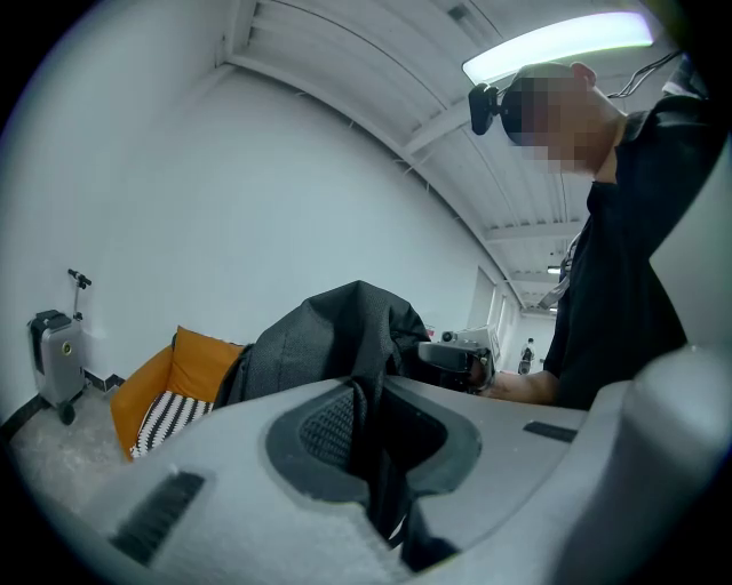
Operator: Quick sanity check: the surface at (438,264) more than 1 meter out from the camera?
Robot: yep
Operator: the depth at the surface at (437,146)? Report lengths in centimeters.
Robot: 132.7 centimeters
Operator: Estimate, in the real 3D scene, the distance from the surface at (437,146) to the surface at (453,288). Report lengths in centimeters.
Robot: 168.2 centimeters
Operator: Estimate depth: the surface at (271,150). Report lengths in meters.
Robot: 0.964 meters
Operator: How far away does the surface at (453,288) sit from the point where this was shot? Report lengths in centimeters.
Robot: 216.5 centimeters
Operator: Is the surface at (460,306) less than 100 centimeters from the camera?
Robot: nope
